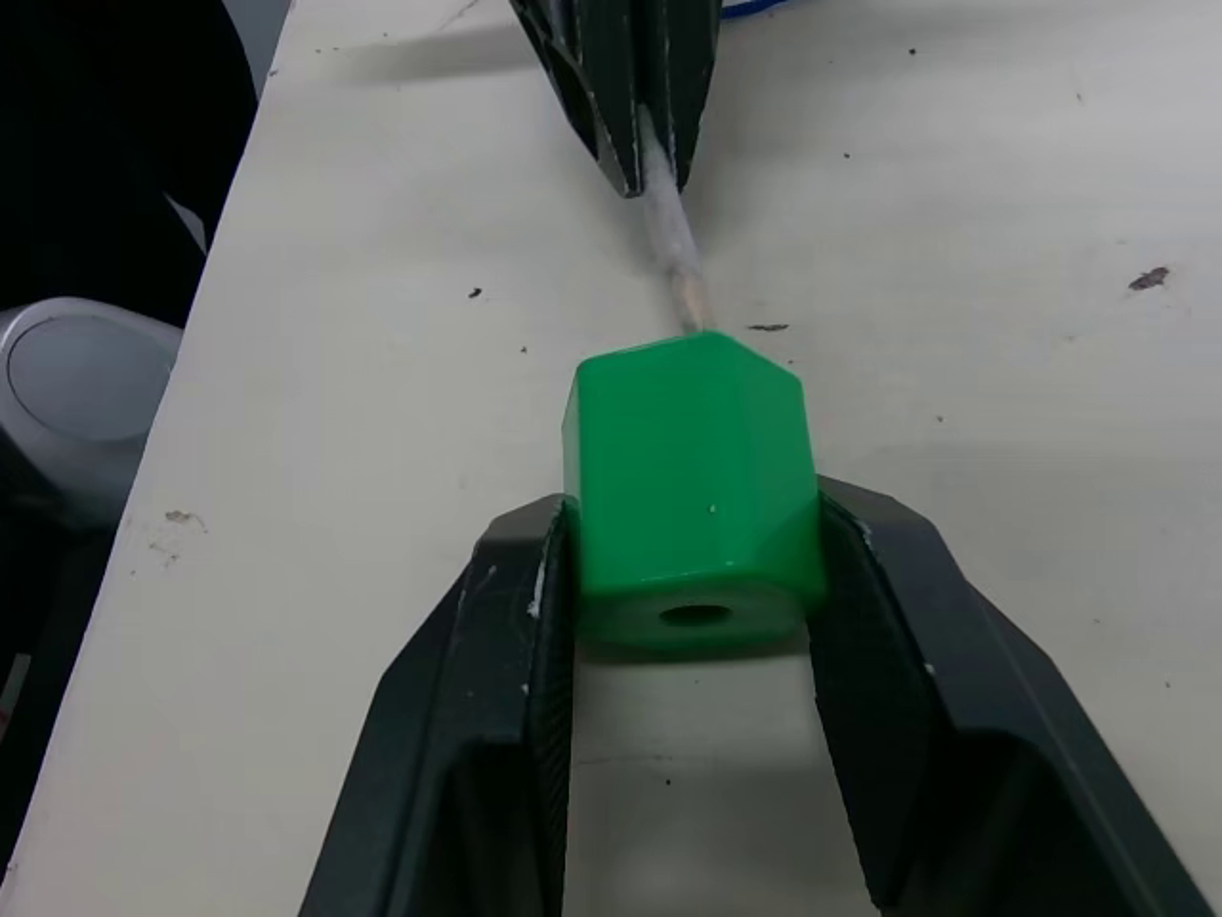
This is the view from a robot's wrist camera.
<question>Let's figure out how wide the green block is.</question>
<answer>2.8 centimetres</answer>
